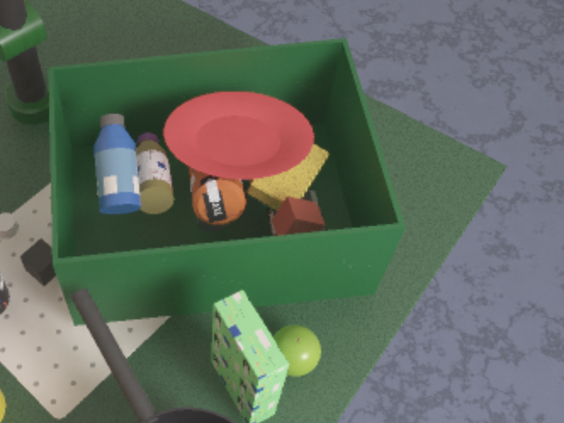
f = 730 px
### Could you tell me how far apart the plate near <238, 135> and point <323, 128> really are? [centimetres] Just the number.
22.2

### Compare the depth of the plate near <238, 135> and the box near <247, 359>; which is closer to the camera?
box

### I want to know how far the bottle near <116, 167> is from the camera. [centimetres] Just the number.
87.1

